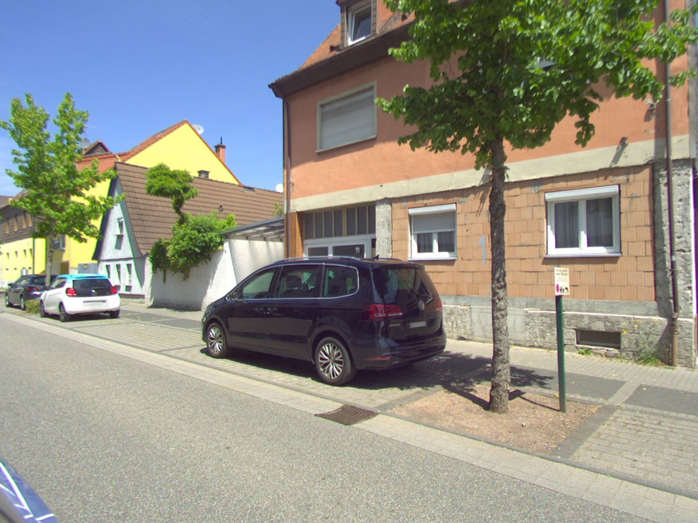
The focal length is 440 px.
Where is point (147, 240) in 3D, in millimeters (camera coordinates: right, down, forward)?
(-9420, -965, 20836)

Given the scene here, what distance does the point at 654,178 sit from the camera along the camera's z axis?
722 centimetres

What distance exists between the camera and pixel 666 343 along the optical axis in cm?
699

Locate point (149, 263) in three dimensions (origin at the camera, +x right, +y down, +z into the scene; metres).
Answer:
(-8.88, 0.10, 19.80)

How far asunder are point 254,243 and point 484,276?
9656mm

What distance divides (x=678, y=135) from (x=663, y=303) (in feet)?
8.73

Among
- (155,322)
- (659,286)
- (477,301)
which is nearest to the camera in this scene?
(659,286)

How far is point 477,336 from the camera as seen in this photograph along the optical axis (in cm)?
916

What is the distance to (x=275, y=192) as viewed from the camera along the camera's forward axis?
30.8 m

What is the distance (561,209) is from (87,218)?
57.4ft

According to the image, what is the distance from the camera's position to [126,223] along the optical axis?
71.2ft

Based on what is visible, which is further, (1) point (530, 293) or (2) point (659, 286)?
(1) point (530, 293)

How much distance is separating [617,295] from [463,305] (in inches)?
115

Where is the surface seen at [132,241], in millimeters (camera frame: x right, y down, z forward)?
(-10302, -920, 21219)

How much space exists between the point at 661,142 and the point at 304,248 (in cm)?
897

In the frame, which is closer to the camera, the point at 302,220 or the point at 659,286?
the point at 659,286

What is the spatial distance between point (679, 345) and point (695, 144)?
10.2ft

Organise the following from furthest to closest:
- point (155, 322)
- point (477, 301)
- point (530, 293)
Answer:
point (155, 322) > point (477, 301) > point (530, 293)

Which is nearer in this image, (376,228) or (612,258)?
(612,258)

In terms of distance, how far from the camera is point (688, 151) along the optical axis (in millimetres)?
6894

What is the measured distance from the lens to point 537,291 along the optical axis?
8.38 m

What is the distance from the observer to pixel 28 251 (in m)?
33.3

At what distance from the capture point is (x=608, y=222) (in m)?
7.98
